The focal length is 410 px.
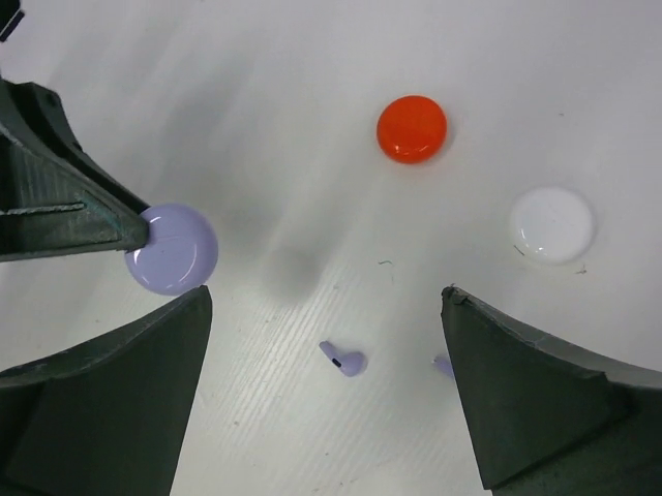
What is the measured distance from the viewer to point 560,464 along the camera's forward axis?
0.074 meters

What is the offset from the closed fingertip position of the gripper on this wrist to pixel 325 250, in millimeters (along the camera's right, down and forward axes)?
(-2, -16, 147)

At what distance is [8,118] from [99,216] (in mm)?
64

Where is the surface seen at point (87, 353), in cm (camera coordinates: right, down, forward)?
(-5.2, 2.2, 8.5)

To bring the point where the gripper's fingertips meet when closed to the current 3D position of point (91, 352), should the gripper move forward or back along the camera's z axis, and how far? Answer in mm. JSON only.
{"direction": "back", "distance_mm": 64}

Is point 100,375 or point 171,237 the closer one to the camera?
point 100,375

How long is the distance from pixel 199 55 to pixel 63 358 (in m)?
0.341

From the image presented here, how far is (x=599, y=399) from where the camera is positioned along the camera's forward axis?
63 mm

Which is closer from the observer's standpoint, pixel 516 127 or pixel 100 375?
pixel 100 375

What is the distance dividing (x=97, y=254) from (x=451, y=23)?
34.4 cm

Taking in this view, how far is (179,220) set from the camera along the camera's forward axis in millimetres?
207

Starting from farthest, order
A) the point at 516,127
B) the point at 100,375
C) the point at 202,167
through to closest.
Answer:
the point at 202,167 → the point at 516,127 → the point at 100,375

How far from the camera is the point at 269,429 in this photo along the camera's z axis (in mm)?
285

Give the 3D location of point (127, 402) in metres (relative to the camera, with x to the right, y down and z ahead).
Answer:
(-0.044, 0.033, 0.087)

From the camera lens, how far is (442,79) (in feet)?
0.970

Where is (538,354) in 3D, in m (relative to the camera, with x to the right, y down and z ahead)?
(0.044, 0.022, 0.085)

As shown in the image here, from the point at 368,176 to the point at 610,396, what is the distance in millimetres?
250

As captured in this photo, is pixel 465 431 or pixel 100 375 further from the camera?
pixel 465 431

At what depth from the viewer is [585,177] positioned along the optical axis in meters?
0.260

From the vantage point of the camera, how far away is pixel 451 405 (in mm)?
258

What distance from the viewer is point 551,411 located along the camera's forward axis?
0.076 metres

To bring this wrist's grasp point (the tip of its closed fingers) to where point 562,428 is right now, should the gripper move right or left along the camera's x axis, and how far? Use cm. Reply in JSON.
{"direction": "right", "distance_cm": 4.4}

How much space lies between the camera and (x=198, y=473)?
29.2cm

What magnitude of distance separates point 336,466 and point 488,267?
16.8cm

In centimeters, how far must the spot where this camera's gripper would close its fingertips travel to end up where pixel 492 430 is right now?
7.0

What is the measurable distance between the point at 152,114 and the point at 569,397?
38.0 cm

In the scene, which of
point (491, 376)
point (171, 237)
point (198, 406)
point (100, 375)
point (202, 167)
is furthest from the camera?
point (202, 167)
